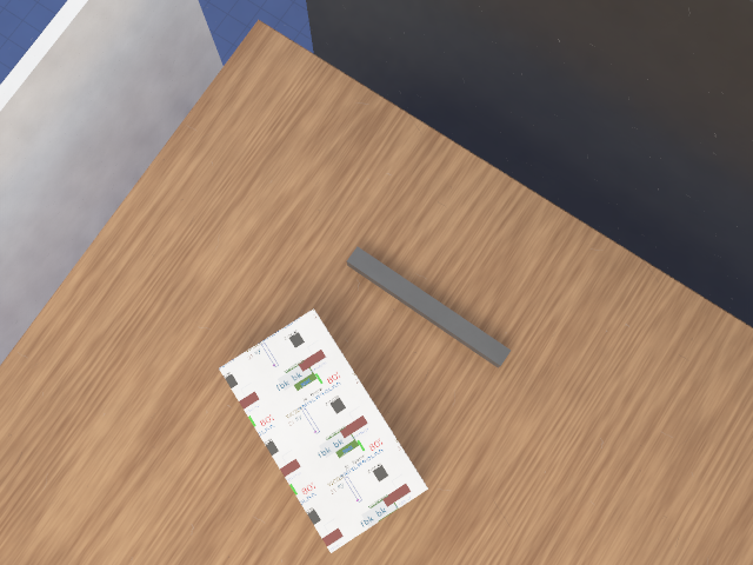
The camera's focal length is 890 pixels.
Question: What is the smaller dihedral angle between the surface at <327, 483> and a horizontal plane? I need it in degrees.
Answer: 0 deg

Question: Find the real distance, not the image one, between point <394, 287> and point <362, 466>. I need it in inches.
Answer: 9 inches

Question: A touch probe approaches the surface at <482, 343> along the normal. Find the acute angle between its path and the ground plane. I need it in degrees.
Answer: 89 deg

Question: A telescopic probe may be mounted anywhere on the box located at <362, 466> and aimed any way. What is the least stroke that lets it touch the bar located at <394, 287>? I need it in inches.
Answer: 3 inches

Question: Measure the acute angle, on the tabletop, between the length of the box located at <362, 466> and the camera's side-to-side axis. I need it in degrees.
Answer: 57 deg

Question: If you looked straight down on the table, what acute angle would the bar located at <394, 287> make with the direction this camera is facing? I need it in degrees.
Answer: 56 deg

